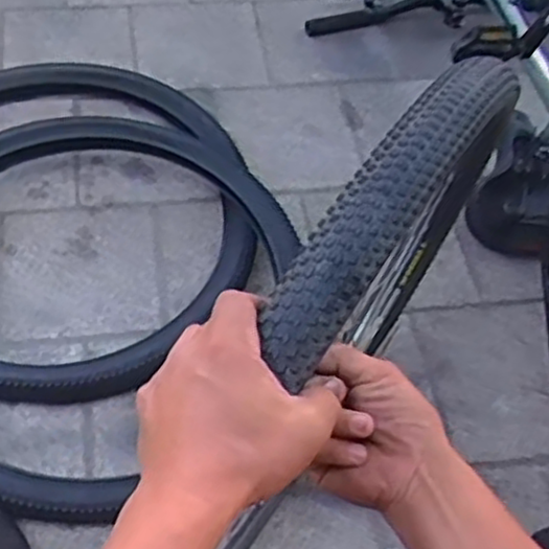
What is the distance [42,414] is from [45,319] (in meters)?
0.15

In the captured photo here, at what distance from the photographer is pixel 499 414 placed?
1128 millimetres

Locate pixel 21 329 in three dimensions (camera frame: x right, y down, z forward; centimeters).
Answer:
(-37.3, 8.2, 111.3)

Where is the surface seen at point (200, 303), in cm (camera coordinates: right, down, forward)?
(-11.2, 4.4, 115.7)

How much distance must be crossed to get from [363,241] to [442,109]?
5.12 inches

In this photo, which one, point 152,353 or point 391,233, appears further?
point 152,353

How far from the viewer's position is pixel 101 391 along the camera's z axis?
3.506ft

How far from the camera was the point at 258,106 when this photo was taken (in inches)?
53.66

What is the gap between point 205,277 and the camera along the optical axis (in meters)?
1.19

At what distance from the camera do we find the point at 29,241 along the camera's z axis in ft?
3.95

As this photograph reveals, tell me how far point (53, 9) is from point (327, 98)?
0.54m

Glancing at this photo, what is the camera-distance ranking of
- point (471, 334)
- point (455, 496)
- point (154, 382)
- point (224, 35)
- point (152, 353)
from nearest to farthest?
point (154, 382), point (455, 496), point (152, 353), point (471, 334), point (224, 35)

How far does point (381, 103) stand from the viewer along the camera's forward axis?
4.703 ft

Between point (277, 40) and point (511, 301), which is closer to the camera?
point (511, 301)

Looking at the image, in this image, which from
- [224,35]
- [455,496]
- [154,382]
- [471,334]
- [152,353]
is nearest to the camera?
[154,382]

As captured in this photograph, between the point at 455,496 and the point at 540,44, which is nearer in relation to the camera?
the point at 455,496

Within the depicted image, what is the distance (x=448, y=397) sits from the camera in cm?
113.4

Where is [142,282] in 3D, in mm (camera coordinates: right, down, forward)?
(-202, 13, 1173)

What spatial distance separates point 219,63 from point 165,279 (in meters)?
0.47

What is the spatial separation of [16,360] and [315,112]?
0.68 m

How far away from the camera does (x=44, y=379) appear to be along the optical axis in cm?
103.5

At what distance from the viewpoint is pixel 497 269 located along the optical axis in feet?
4.16

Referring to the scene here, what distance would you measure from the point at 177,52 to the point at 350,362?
1.00 meters
